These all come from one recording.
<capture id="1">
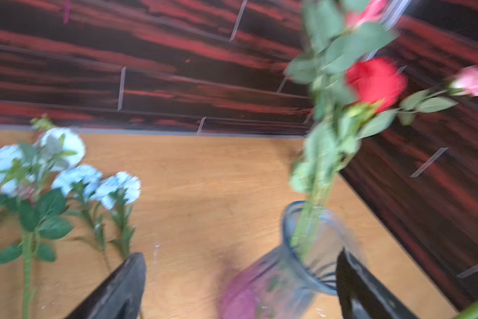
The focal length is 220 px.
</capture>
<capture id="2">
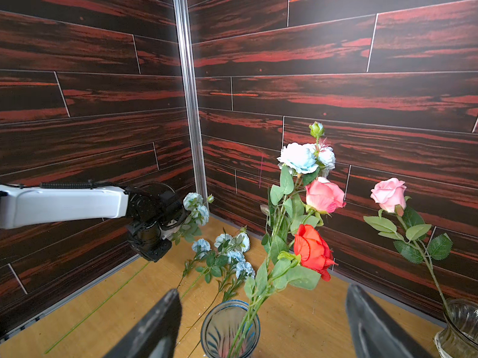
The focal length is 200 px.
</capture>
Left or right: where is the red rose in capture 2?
right
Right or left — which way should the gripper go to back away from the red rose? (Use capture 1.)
left
